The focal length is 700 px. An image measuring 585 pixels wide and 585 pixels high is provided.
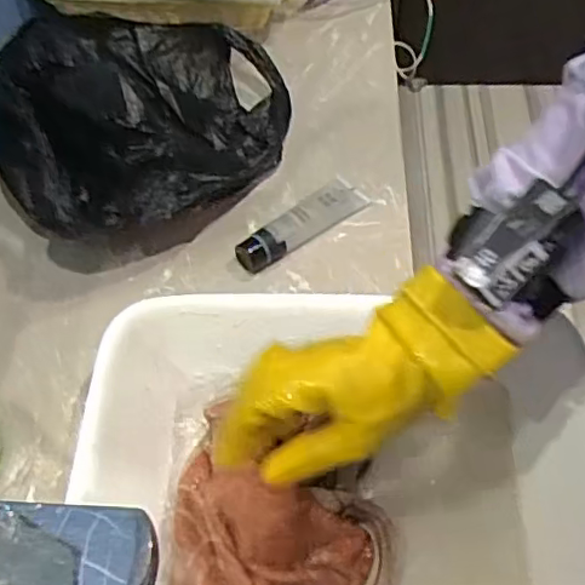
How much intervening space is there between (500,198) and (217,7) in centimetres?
47.3

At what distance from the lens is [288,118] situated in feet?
2.341

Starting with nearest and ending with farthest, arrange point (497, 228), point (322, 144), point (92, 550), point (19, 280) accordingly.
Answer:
point (92, 550), point (497, 228), point (19, 280), point (322, 144)

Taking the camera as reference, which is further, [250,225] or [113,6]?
[113,6]

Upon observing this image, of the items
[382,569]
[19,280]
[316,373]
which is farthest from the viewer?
[19,280]

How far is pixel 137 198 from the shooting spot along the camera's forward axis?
1.939ft

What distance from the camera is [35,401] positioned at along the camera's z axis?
22.29 inches

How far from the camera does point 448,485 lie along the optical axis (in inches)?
21.69

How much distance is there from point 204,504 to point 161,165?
0.276 metres

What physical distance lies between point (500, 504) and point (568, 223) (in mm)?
270

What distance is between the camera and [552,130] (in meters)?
0.396

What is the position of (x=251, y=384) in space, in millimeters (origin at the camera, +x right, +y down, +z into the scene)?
(-25, 56, 430)

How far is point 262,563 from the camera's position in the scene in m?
0.509

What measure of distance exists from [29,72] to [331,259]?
0.307 metres

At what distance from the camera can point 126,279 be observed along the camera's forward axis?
0.628 m

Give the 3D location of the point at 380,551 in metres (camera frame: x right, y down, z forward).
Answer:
(0.064, 0.189, 0.507)

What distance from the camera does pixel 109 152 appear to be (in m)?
0.588

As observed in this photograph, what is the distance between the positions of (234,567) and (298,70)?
51.8 centimetres

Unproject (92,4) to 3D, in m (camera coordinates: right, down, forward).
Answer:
(-0.214, -0.308, 0.760)

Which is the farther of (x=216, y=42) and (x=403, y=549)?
(x=216, y=42)

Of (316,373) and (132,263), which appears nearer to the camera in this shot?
(316,373)

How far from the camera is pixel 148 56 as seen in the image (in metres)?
0.718

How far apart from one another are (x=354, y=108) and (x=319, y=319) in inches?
11.85
